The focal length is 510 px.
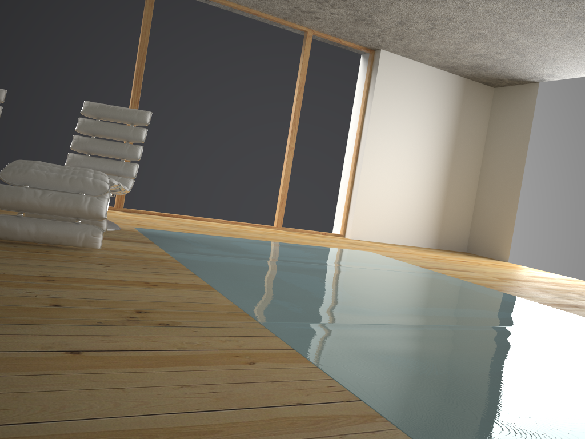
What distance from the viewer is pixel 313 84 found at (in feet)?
20.4

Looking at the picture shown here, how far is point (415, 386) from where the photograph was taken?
4.88 feet

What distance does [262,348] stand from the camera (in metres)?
1.61

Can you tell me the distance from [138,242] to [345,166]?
366 cm

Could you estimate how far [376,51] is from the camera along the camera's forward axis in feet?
21.4

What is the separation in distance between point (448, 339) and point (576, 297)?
8.91ft

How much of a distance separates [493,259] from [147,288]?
592cm

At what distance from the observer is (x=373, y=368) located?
158 cm

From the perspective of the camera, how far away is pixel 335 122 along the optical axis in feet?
21.0

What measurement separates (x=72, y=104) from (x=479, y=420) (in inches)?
189

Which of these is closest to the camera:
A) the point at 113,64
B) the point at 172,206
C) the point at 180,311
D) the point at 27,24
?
the point at 180,311

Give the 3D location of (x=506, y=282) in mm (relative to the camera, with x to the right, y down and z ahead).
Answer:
(1907, 693, 4514)

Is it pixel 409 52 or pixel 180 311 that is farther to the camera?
pixel 409 52

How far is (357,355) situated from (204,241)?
2.46 m

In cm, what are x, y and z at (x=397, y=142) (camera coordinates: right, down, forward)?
(140, -82, 671)

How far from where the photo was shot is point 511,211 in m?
6.91

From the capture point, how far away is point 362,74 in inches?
257

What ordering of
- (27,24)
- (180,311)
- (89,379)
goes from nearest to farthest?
(89,379)
(180,311)
(27,24)

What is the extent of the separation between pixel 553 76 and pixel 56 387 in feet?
22.5

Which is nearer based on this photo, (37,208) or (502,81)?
(37,208)

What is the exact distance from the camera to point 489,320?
264 cm

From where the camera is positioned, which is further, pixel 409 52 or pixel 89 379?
pixel 409 52

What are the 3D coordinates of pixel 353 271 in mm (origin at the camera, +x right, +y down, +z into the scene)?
(443, 483, 3657)
